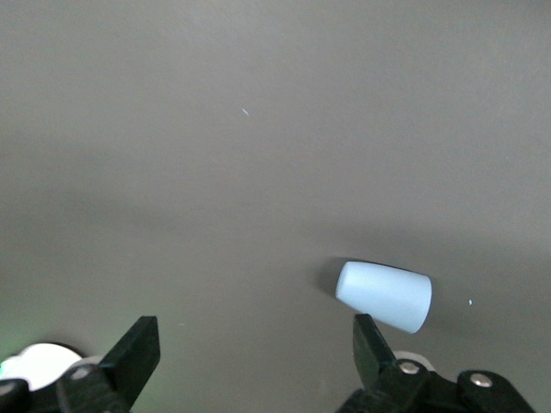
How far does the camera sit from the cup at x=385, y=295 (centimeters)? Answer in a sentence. The camera sees the cup at x=385, y=295 at a depth of 41.8 cm.
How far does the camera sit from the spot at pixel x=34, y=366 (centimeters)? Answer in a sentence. The camera sees the spot at pixel x=34, y=366 at a depth of 54.7 cm.
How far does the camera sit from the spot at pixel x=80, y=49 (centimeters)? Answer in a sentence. The camera sees the spot at pixel x=80, y=49 at a depth of 42.9 cm.
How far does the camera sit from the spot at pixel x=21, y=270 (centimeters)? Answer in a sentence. The camera sees the spot at pixel x=21, y=270 at a depth of 54.1 cm.
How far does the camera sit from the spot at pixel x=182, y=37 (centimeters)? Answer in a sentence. The camera sees the spot at pixel x=182, y=37 at a depth of 41.1 cm.
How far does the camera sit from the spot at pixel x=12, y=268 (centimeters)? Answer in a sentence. The camera sees the spot at pixel x=12, y=268 at a depth of 54.2 cm.
